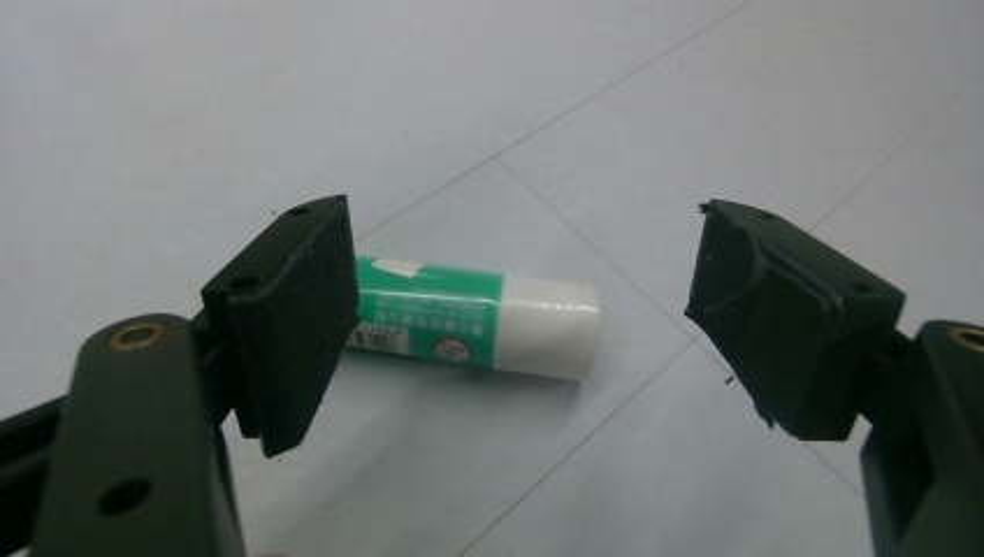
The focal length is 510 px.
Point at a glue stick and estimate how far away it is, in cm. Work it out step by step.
Position in the image: (460, 316)
Endpoints: (469, 363), (481, 271)
Size in pixels = √((481 − 469)² + (363 − 271)²) = 93 px
Real size ≈ 2.4 cm
Depth = focal length × real size ÷ size in pixels = 510 × 2.4 ÷ 93 = 13.2 cm
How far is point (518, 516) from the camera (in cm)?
12.7
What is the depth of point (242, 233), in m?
0.165
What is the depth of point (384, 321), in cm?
12.9
